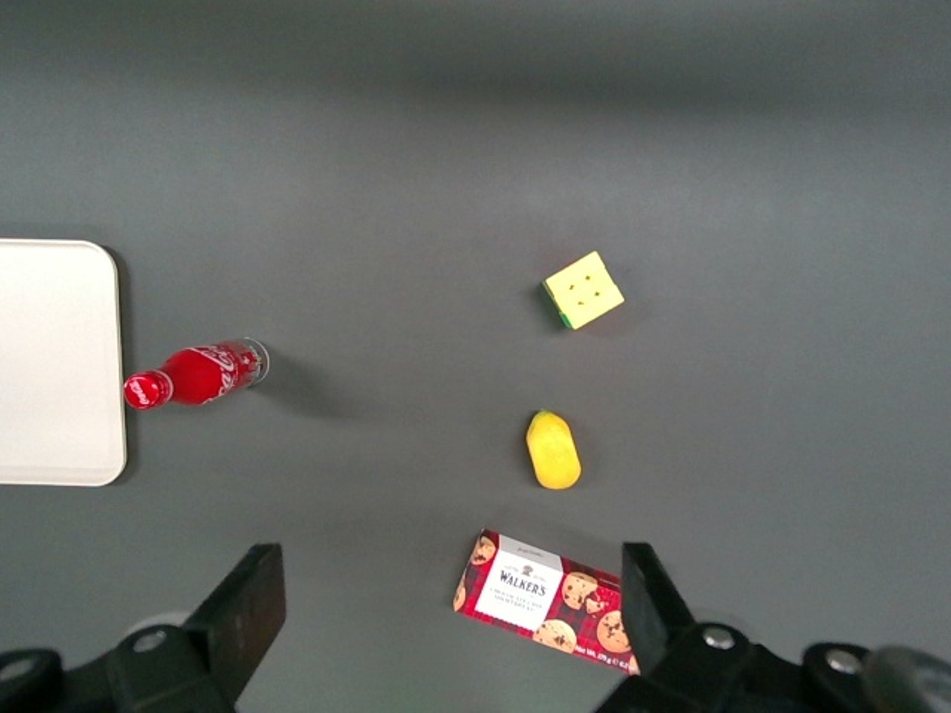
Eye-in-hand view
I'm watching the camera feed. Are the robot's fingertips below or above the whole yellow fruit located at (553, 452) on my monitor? below
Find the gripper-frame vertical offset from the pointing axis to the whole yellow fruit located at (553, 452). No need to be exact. down 10cm
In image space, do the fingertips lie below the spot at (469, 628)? no
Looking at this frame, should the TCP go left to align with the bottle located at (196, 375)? yes
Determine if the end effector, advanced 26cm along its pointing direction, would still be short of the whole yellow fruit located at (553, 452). yes
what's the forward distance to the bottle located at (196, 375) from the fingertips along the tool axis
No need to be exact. 34cm
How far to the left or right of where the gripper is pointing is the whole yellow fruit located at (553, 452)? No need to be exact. right 8cm
